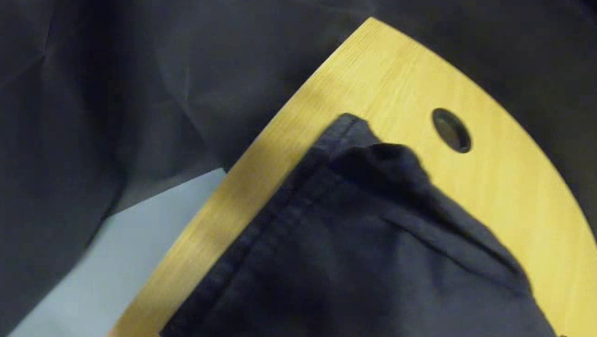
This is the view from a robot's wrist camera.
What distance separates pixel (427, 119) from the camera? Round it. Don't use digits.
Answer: Twenty-eight centimetres
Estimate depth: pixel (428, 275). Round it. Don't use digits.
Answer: Nineteen centimetres
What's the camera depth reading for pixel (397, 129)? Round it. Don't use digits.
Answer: Twenty-six centimetres
